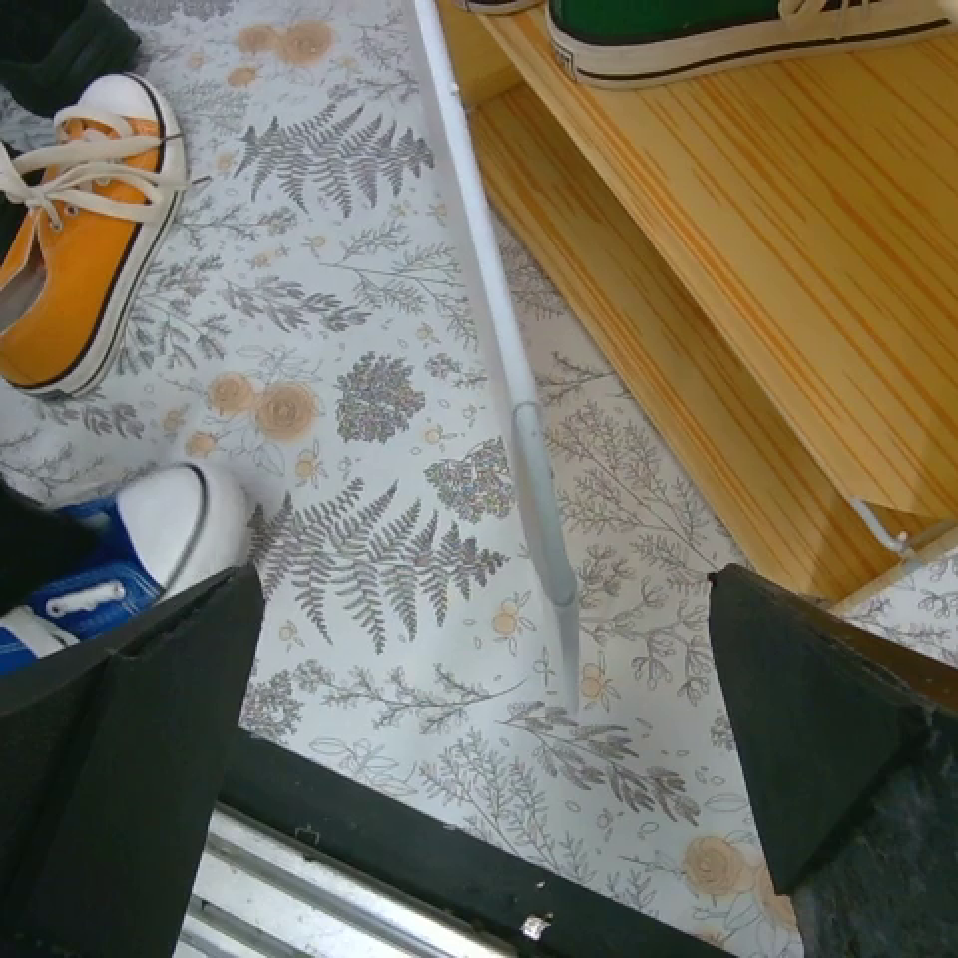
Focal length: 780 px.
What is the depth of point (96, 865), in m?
0.09
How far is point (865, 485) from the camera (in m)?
0.28
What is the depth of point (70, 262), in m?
0.49
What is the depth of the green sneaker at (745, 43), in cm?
35.0
